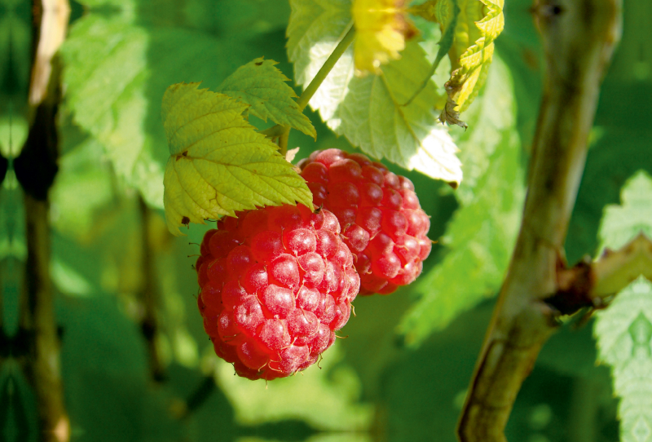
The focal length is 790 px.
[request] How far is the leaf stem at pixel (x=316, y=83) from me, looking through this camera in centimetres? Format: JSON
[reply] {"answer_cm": 9.0}
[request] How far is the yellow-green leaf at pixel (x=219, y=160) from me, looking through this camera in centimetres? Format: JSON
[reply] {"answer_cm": 9.1}
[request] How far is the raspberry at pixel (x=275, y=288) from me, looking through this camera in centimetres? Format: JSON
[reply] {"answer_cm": 9.5}
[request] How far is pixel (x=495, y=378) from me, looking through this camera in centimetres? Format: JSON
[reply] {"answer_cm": 12.4}
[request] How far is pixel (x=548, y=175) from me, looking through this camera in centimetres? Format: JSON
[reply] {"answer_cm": 12.6}
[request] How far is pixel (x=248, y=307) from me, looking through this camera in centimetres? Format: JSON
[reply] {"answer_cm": 9.4}
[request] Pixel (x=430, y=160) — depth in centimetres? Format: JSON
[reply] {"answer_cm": 10.6}
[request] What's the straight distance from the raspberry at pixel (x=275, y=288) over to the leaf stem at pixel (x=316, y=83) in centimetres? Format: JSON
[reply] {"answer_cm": 2.5}
